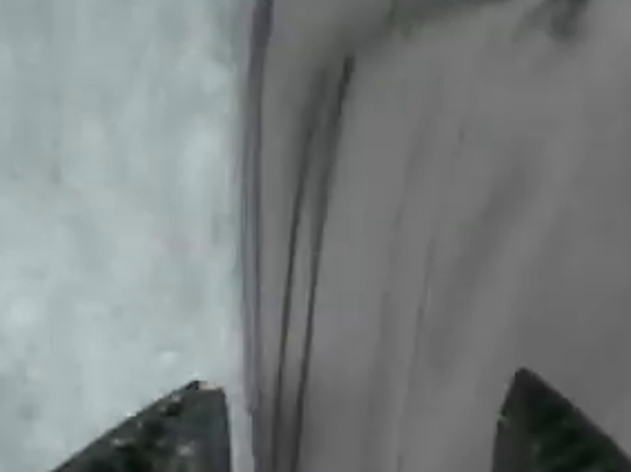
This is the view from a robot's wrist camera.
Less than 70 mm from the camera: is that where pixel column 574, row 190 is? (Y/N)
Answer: N.
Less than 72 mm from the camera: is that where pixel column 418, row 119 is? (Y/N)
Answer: N.
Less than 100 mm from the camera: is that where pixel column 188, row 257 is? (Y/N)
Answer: N.
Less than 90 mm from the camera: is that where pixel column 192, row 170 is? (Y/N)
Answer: N.
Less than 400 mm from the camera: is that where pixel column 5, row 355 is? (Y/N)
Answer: Y.
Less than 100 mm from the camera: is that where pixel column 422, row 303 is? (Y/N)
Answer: N.
